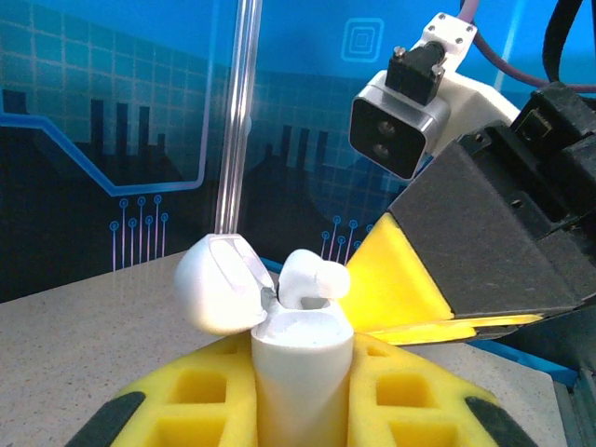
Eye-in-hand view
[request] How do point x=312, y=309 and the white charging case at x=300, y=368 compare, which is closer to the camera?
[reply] the white charging case at x=300, y=368
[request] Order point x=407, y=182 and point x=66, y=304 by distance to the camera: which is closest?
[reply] point x=66, y=304
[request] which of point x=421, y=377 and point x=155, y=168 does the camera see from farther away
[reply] point x=155, y=168
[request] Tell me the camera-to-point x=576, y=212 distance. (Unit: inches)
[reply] 4.2 inches
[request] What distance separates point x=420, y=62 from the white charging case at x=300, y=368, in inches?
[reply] 5.5 inches
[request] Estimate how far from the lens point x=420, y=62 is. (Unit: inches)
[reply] 6.0 inches
